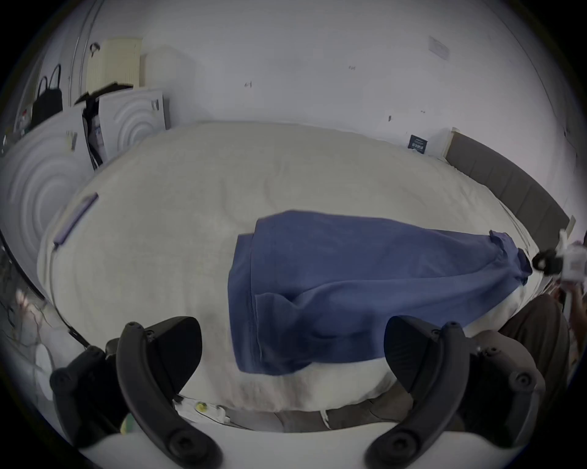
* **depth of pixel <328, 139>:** 61.1 cm
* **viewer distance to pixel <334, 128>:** 102.3 cm
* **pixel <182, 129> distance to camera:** 69.9 cm
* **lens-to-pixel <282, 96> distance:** 88.7 cm
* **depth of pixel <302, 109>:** 94.5 cm
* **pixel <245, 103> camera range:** 91.1 cm
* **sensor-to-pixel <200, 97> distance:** 84.6 cm
